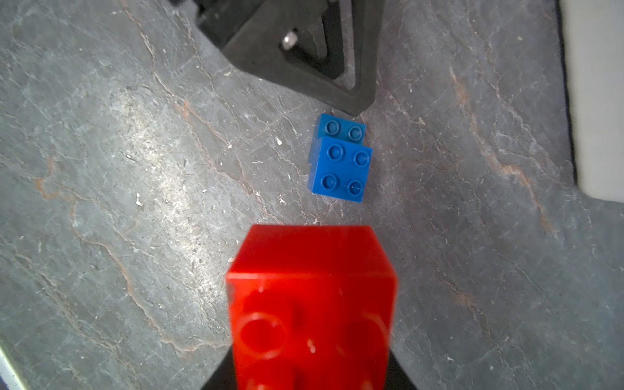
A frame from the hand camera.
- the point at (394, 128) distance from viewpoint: 0.170 metres
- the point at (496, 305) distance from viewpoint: 0.202 metres
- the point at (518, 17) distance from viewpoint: 0.175 metres
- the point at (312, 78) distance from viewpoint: 0.103 metres
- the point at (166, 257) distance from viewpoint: 0.156 metres
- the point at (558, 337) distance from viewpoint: 0.217 metres
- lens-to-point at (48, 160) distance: 0.140 metres
